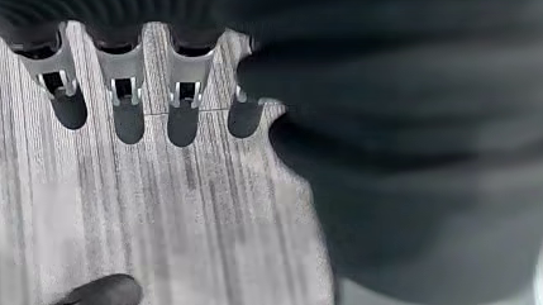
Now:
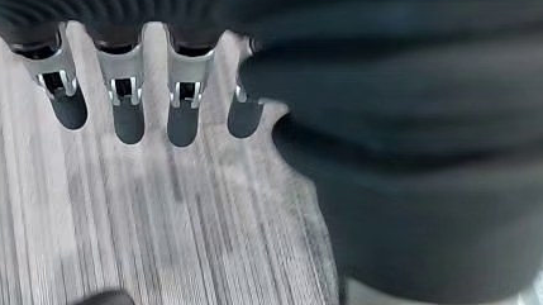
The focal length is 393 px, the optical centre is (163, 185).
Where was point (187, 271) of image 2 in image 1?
[198, 260]
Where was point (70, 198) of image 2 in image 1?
[78, 181]
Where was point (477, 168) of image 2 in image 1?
on the gripper
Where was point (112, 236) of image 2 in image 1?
[120, 221]
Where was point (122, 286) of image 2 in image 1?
[130, 272]
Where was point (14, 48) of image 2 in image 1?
on the gripper
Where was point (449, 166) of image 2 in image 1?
on the gripper
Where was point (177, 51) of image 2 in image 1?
on the gripper
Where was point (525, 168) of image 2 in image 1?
on the gripper
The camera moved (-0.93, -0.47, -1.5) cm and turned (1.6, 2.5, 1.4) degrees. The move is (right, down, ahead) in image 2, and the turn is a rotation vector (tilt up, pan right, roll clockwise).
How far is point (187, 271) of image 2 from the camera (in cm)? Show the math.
Match in image 1: (198, 260)
Lens distortion: small
Without the rotation = (198, 260) rotated by (-1.6, -2.5, -1.4) degrees = (183, 271)
Shift in x = 183 - 187 = -4 px, too small to triangulate
Estimated depth ≈ 54.6 cm
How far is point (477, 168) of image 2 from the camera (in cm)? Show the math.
Match in image 1: it moves with the camera, so can't triangulate
Estimated depth ≈ 5.3 cm
